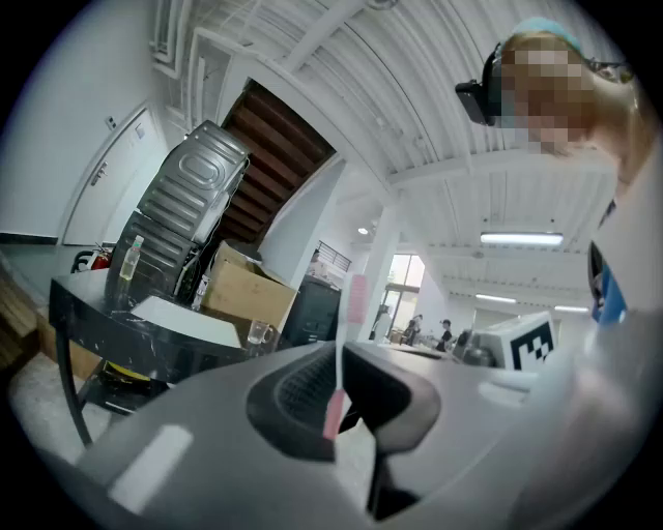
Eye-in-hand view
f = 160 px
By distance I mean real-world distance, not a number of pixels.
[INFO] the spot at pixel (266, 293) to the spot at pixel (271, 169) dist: 1.7 m
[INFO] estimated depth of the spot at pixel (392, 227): 2.0 m
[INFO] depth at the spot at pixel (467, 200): 1.7 m
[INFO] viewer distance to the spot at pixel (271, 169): 1.8 m
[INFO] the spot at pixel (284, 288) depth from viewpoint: 1.0 m
